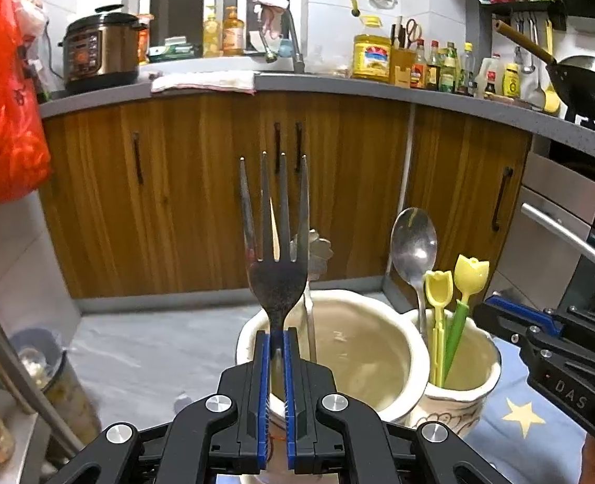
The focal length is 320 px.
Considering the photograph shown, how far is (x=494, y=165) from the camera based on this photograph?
0.635 metres

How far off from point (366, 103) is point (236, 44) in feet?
2.441

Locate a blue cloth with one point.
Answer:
[534,445]

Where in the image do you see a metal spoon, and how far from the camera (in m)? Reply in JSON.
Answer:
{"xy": [414, 241], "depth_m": 0.204}

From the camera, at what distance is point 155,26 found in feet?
3.821

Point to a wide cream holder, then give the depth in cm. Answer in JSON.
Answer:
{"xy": [382, 335], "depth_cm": 15.5}

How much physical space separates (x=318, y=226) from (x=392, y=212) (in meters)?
0.273

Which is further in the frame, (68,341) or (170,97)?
(68,341)

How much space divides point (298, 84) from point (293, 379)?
86.7 cm

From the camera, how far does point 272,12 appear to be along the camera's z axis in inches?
38.48

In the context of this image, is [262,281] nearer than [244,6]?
Yes

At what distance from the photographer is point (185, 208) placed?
3.054ft

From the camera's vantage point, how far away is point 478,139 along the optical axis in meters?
0.674

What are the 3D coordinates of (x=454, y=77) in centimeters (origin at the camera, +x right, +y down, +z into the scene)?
(65.3, -68.3, 109.0)

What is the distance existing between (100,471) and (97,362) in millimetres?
1062

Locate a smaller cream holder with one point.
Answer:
[466,387]

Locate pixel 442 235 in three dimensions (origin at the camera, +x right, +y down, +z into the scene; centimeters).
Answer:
(42.0, -2.3, 86.9)

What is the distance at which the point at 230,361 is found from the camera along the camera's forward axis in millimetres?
929

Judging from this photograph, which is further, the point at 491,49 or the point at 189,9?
the point at 189,9

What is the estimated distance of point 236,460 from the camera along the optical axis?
0.059 m

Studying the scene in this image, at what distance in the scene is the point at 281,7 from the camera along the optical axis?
0.969 metres

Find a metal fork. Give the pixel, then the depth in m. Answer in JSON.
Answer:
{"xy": [278, 278], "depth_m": 0.131}
